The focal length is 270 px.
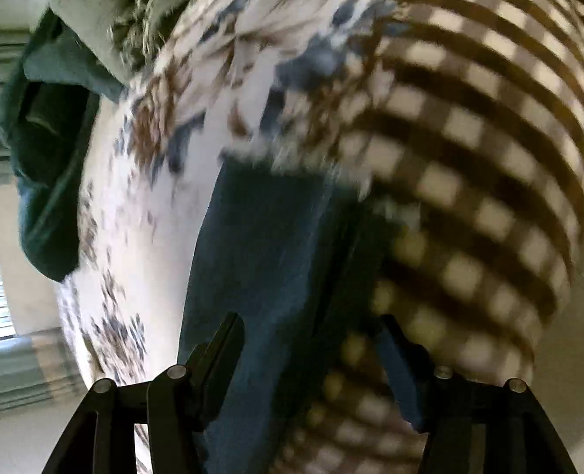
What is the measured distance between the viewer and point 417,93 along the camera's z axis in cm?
10.6

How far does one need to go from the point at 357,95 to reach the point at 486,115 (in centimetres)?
6.7

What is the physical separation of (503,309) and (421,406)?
0.06m

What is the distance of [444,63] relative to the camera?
97mm

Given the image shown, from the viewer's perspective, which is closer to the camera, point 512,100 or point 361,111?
point 512,100

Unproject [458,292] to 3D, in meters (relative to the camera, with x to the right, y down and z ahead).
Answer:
(0.070, 0.023, 0.096)

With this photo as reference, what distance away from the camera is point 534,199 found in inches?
3.02

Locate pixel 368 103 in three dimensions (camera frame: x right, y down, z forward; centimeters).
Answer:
(3.8, -6.9, 12.2)

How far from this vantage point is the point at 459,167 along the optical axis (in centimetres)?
9.7

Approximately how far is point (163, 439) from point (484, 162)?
0.485 feet

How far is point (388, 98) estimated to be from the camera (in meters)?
0.12

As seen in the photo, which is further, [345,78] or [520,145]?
[345,78]

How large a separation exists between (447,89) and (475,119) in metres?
0.02

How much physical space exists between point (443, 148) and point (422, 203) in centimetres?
2.7

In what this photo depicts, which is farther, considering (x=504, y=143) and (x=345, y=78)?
(x=345, y=78)

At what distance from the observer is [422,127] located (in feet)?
0.35

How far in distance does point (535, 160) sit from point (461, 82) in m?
0.05

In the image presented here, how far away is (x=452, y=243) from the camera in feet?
0.32

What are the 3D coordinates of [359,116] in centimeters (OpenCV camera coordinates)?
(3.3, -6.2, 12.5)

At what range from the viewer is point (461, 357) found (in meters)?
0.09

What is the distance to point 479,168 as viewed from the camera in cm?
9.1
